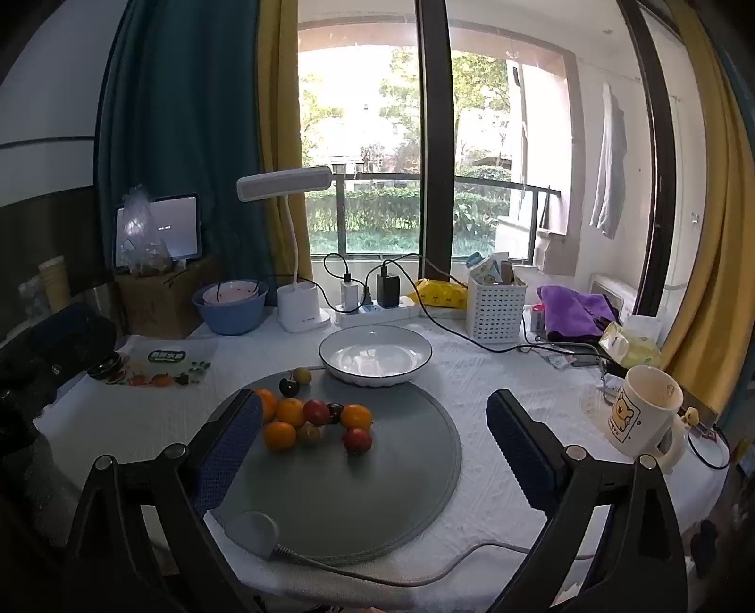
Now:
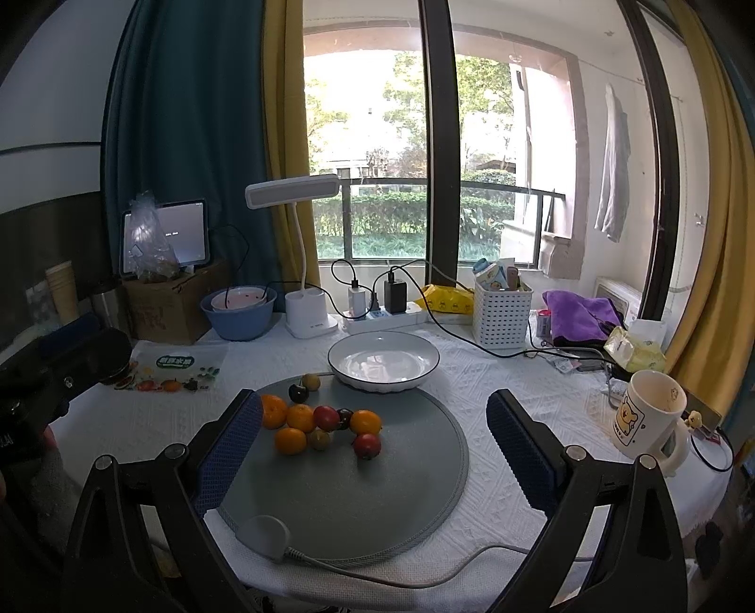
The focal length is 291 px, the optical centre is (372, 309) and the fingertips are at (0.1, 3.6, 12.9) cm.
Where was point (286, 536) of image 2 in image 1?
[275, 532]
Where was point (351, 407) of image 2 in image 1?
[342, 401]
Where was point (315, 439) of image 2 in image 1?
[305, 434]
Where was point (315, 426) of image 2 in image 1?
[305, 421]
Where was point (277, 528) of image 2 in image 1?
[267, 524]
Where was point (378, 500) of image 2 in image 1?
[369, 496]
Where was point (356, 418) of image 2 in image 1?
[346, 412]
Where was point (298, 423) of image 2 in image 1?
[289, 417]
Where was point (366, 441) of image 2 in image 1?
[356, 436]
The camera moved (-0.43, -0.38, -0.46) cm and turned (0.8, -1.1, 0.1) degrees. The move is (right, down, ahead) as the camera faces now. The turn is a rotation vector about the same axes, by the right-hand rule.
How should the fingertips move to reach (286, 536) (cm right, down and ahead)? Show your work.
Same point in image 1: (275, 532)
Lens distortion: too large to triangulate
Depth by eye ≈ 19.0 cm
Right of the camera ≈ -7.6 cm
Down from the camera ≈ 20.1 cm
From the fingertips = (right, down, depth) - fingertips = (-7.6, 20.1, 19.0) - (0.1, 3.6, 12.9) = (-7.7, 16.5, 6.1) cm
Between the fingers? no
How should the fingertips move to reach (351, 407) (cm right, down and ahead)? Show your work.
Same point in image 1: (342, 401)
Lens distortion: small
Corrected for the turn = (342, 401) rotated by (-0.8, 1.1, -0.1) degrees = (348, 405)
Parallax in x = 348 - 351 = -3 px, too small to triangulate
Depth by eye ≈ 37.9 cm
Right of the camera ≈ -2.9 cm
Down from the camera ≈ 13.4 cm
From the fingertips = (right, down, depth) - fingertips = (-2.9, 13.4, 37.9) - (0.1, 3.6, 12.9) = (-3.0, 9.8, 25.0) cm
Between the fingers? no
